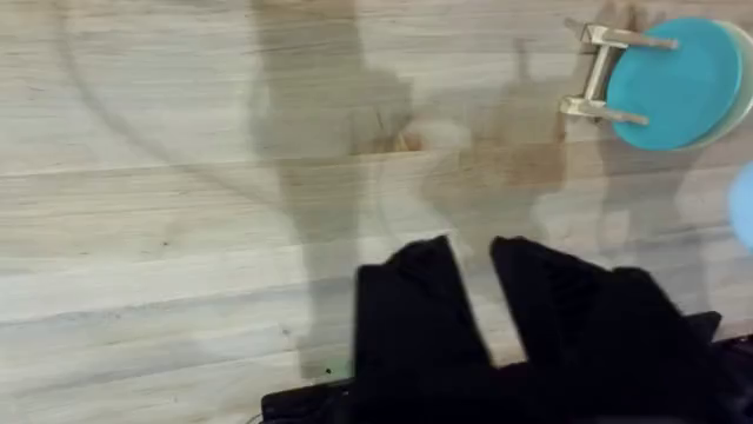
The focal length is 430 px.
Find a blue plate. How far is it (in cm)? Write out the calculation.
Position in the image: (675, 86)
Edge pixels: (639, 47), (712, 125)
Size in pixels = √((712 - 639)² + (125 - 47)²) = 107 px
Actual size ≈ 10.1 cm
Distance = focal length · actual size / size in pixels = 430 · 10.1 / 107 = 40.6 cm
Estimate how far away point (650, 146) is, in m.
0.40
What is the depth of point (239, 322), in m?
0.46
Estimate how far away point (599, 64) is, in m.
0.43
